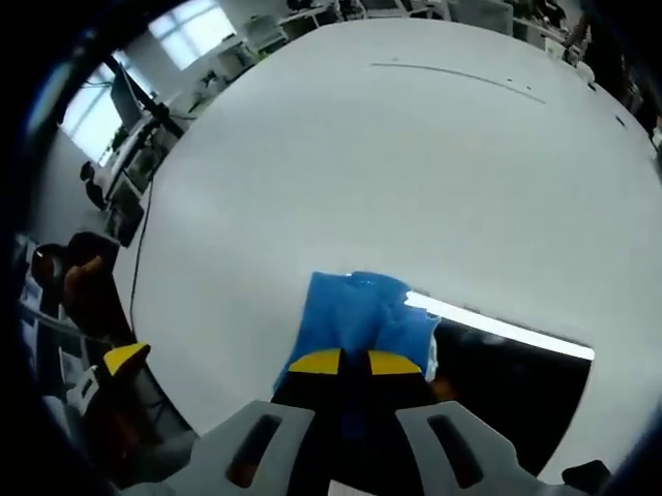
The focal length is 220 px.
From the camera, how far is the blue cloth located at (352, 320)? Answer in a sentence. Seen from the camera, the blue cloth located at (352, 320) lies at a depth of 110 millimeters.
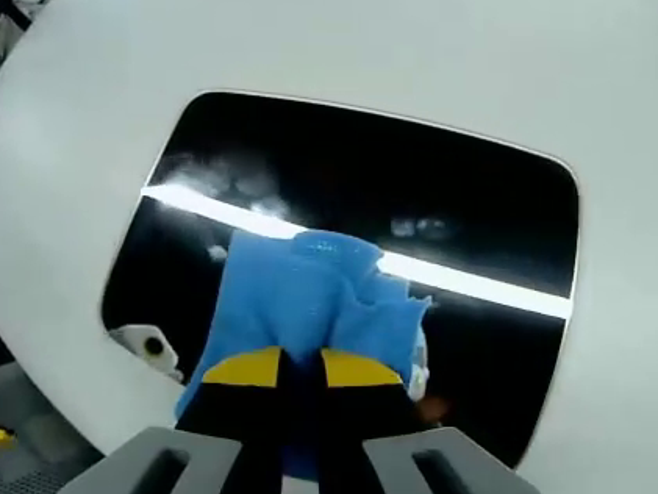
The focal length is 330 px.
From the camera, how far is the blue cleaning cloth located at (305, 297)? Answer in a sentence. Seen from the camera, the blue cleaning cloth located at (305, 297) lies at a depth of 113 millimeters.
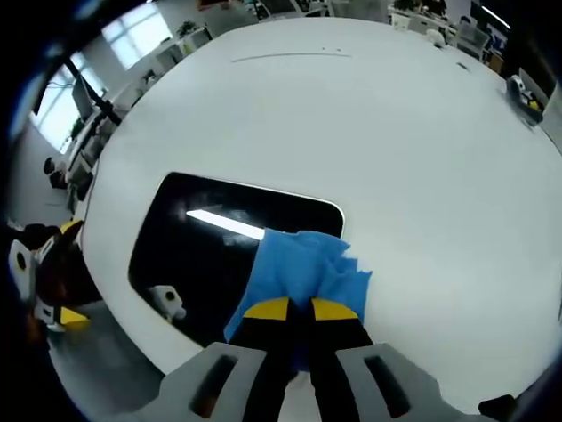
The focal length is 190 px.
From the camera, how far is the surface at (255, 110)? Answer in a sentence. Seen from the camera, the surface at (255, 110) lies at a depth of 232 millimeters.
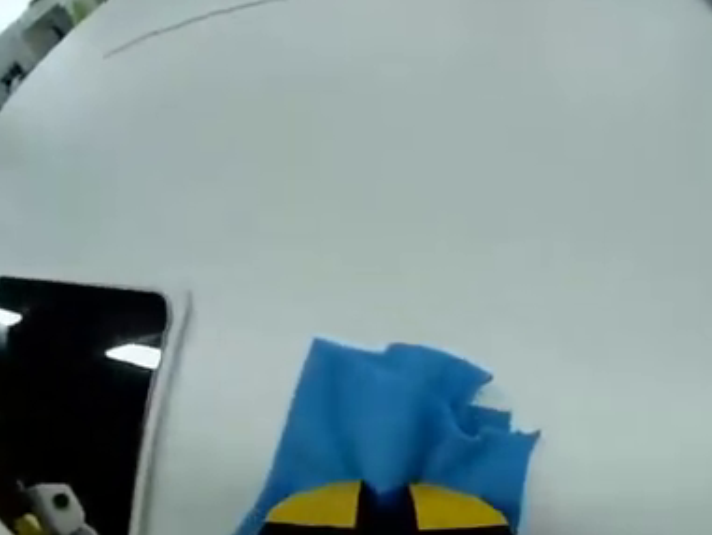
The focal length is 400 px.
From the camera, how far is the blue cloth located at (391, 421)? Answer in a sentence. Seen from the camera, the blue cloth located at (391, 421) lies at a depth of 106 millimeters.
